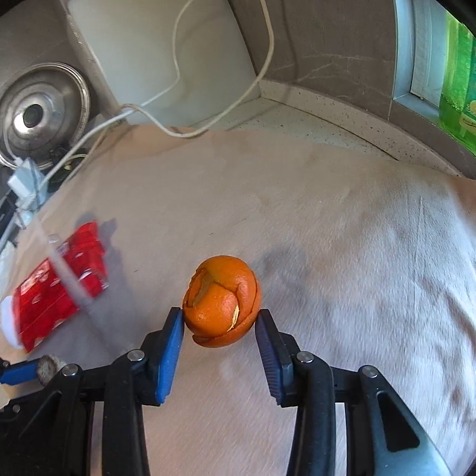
Before I pick it up, is the orange peel ball at x=222, y=301 wider than 3.4 inches? (yes/no)
no
Which is further off, the cloth at x=370, y=256 or the orange peel ball at x=222, y=301?
the cloth
